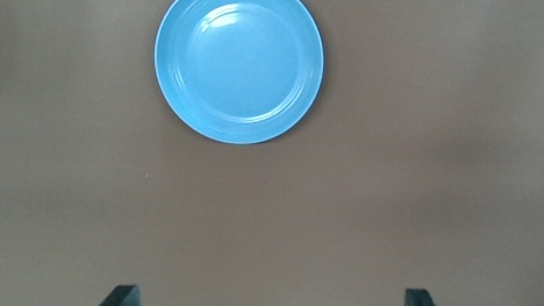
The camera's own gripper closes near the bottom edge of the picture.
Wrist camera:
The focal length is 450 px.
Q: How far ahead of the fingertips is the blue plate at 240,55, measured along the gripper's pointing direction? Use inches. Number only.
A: 16
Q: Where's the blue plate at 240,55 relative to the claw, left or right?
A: left
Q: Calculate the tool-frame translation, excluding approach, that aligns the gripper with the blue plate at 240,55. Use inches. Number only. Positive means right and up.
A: -3, 4
